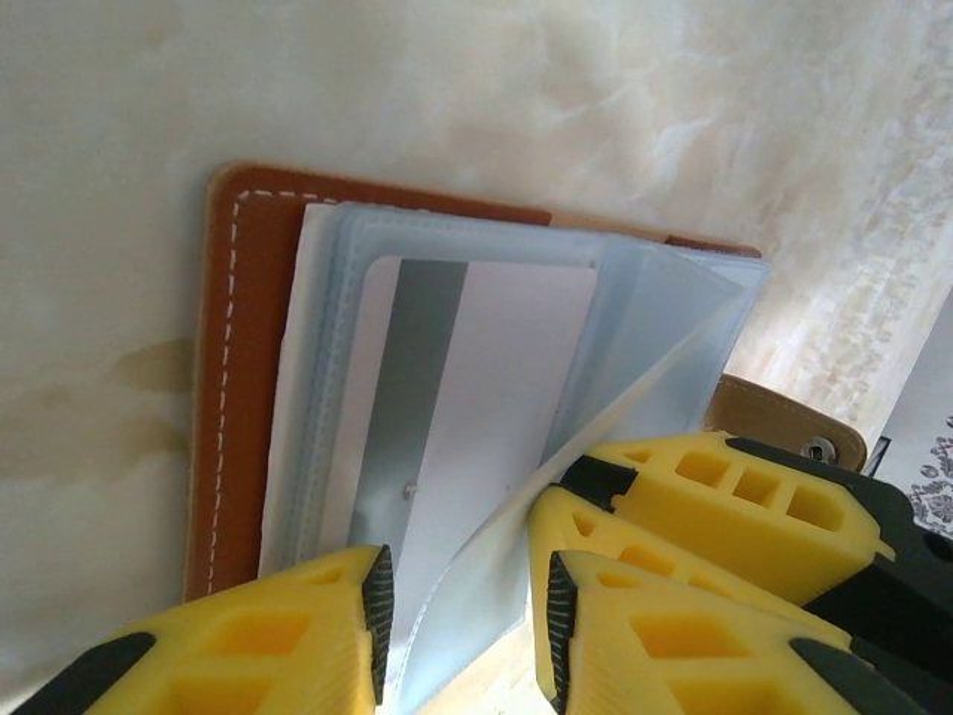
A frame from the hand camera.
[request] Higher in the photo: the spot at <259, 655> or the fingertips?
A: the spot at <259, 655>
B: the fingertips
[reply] B
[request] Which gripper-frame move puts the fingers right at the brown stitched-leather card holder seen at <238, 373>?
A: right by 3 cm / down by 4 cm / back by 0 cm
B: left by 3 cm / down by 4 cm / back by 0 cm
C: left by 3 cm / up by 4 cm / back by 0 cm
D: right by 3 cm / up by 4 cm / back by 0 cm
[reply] C
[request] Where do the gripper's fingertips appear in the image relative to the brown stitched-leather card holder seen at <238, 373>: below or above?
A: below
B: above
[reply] A
